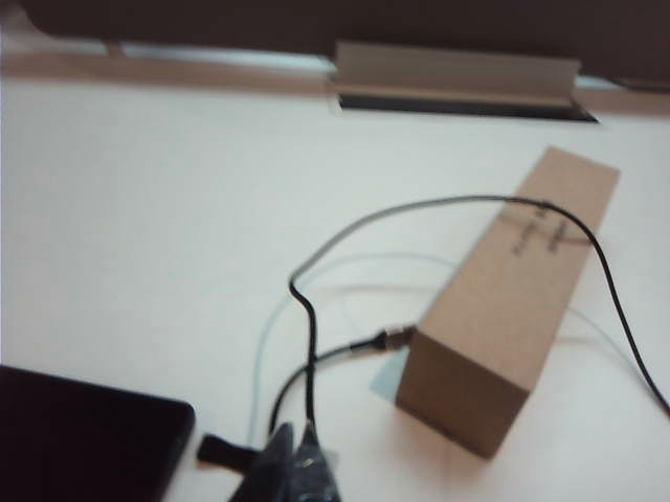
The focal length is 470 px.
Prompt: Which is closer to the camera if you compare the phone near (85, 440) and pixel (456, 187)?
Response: Should be the phone near (85, 440).

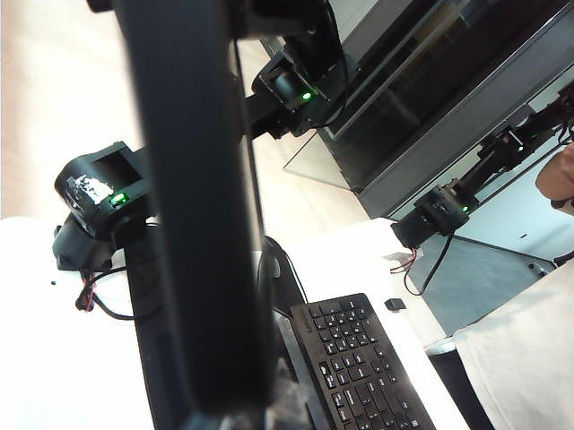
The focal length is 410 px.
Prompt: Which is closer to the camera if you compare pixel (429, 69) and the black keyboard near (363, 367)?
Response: Should be the black keyboard near (363, 367).

